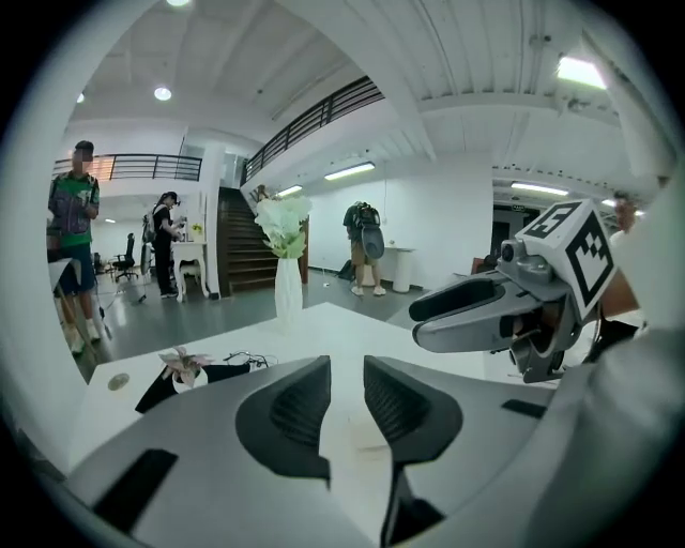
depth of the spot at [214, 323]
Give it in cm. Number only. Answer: 130.9
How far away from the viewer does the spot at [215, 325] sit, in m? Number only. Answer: 1.284
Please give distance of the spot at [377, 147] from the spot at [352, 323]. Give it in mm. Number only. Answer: 3192
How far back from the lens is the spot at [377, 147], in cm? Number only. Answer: 243.9
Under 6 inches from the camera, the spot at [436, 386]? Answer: Yes
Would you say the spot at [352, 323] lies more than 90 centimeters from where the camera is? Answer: No
